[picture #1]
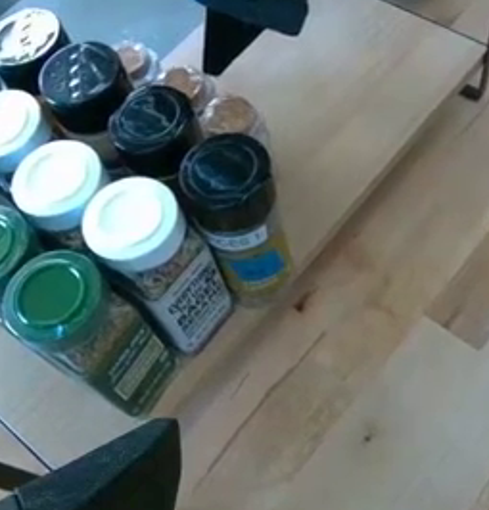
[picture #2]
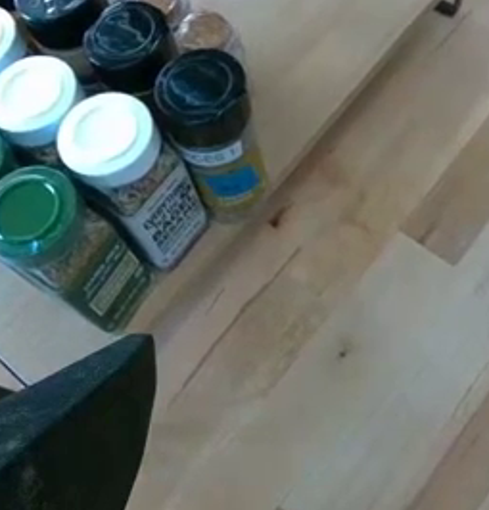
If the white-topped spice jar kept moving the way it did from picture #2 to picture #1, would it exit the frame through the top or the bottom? the bottom
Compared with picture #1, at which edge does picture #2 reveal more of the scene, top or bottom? bottom
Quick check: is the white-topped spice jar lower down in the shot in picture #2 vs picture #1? no
